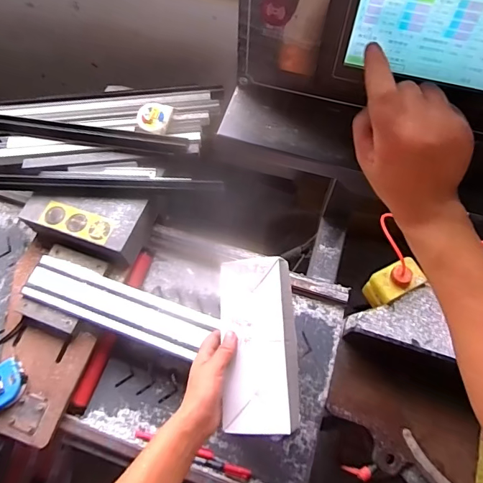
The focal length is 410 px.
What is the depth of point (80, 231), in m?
0.785
